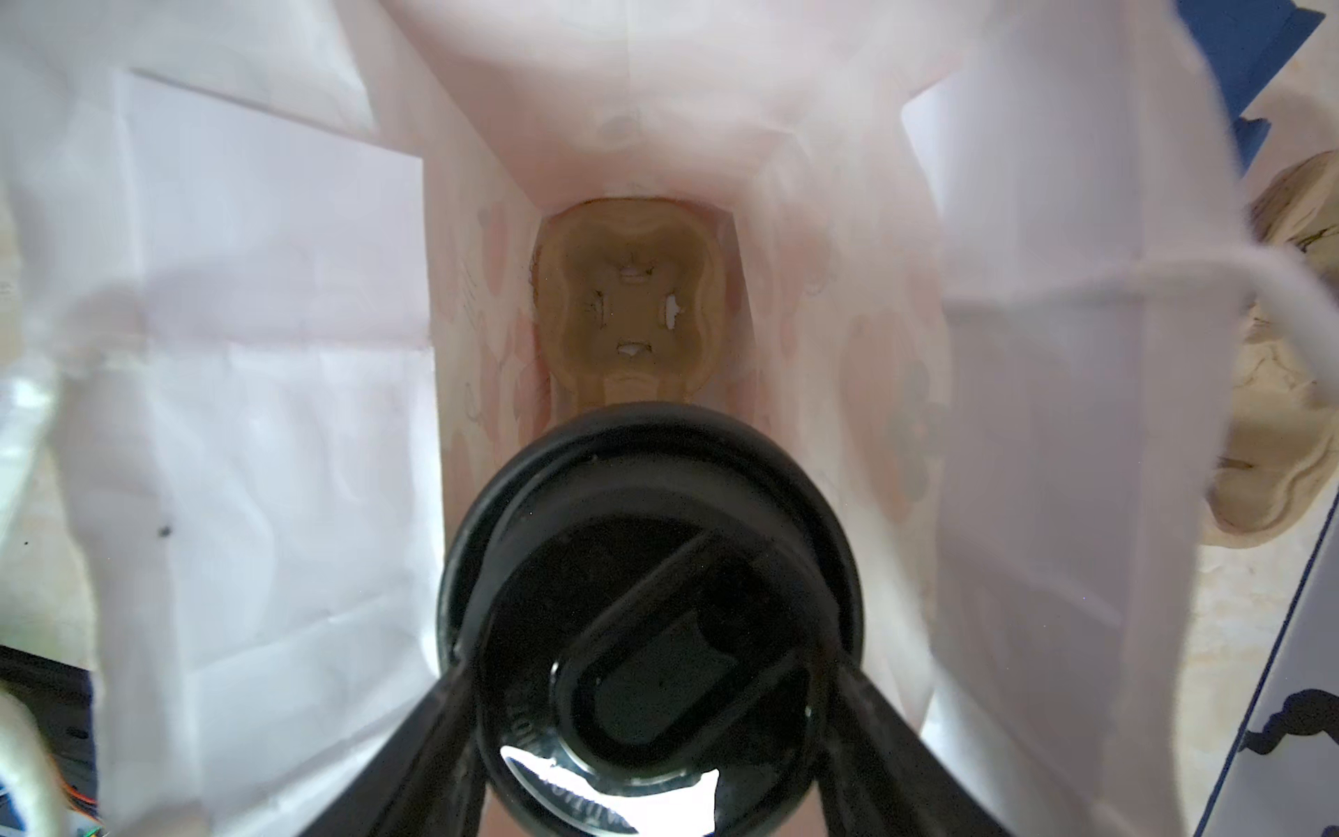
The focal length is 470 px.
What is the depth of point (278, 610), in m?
0.08
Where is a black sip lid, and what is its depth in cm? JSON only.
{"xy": [653, 692], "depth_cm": 8.4}
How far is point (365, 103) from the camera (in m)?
0.09
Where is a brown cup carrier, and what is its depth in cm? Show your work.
Location: (630, 266)
Edges: (538, 310), (724, 294)
Span in pixels = √((724 - 538)² + (310 - 294)²) = 187 px
Physical span ≈ 10.7 cm
Distance = focal length × physical span / span in pixels = 470 × 10.7 / 187 = 26.9 cm
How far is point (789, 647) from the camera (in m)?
0.08
